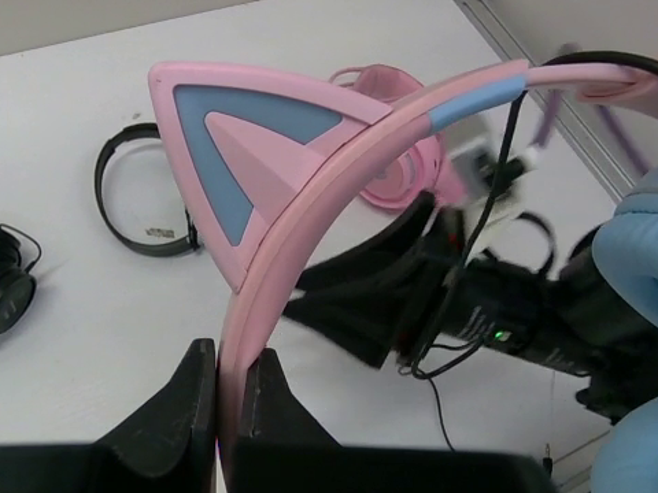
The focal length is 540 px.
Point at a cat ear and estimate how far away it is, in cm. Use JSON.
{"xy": [248, 132], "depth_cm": 10.7}
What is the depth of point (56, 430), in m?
0.493
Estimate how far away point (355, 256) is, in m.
0.383
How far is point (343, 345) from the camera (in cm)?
37.5
